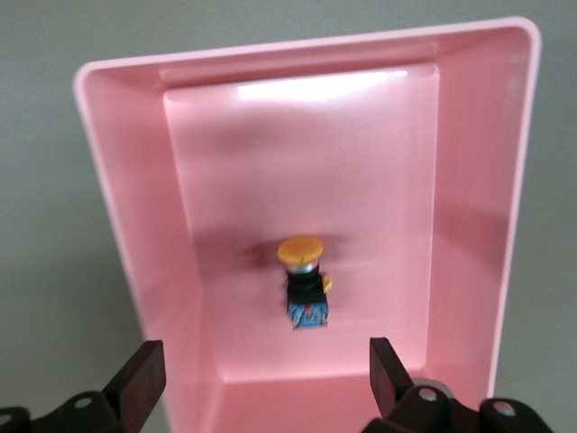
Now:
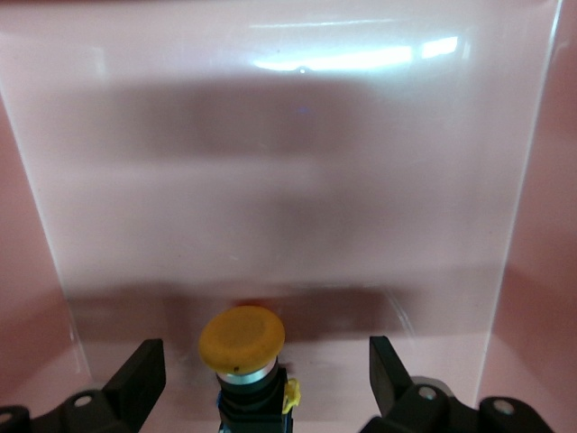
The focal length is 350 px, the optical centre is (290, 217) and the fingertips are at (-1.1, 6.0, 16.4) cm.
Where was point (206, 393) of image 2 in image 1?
[272, 298]
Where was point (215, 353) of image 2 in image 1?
[286, 256]
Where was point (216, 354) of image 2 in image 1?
[287, 256]
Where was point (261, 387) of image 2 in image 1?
[310, 276]
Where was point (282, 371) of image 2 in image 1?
[319, 275]
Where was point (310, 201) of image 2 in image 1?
[327, 175]
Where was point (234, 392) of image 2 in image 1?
[296, 279]
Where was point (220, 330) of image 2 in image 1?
[288, 245]
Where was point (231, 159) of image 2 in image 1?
[284, 155]
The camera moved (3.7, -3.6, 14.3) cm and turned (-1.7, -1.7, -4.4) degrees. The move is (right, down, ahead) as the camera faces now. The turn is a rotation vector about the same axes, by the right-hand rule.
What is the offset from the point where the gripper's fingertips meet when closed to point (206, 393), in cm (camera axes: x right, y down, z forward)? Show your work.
In image 1: (272, 298)
Lens distortion: small
With the camera's turn undone = (272, 298) rotated by (1.7, 1.7, 4.4) degrees = (277, 286)
Disparity in y = 286 − 393 = -107 px
Pixels from centre = 286 − 217 = 69 px
Depth = (focal length × move down − pixels from centre × move ahead) / disparity = (350 × (-3.6) − 69 × 14.3) / (-107) = (-1260 − 986.7) / (-107) = -2246.7 / (-107) = 21.0 cm
Right of the camera ≈ -5.1 cm
Down from the camera ≈ 10.7 cm
From the fingertips = (right, down, depth) − fingertips = (-5.1, 10.7, 21.0) − (-1.1, 6.0, 16.4) = (-4.0, 4.7, 4.6) cm
Would closing now pinch that exact spot? no
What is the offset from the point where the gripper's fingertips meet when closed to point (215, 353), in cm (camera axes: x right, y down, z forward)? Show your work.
In image 1: (286, 256)
Lens distortion: small
With the camera's turn undone = (286, 256) rotated by (1.7, 1.7, 4.4) degrees = (294, 246)
Disparity in y = 246 − 353 = -107 px
Pixels from centre = 246 − 217 = 29 px
Depth = (focal length × move down − pixels from centre × move ahead) / disparity = (350 × (-3.6) − 29 × 14.3) / (-107) = (-1260 − 414.7) / (-107) = -1674.7 / (-107) = 15.7 cm
Right of the camera = (x − centre x) × depth / focal length = (215 − 290) × 15.7 / 350 = -3.4 cm
Down from the camera = (y − centre y) × depth / focal length = (353 − 217) × 15.7 / 350 = 6.1 cm
From the fingertips = (right, down, depth) − fingertips = (-3.4, 6.1, 15.7) − (-1.1, 6.0, 16.4) = (-2.3, 0.1, -0.7) cm
Would closing now pinch that exact spot? maybe
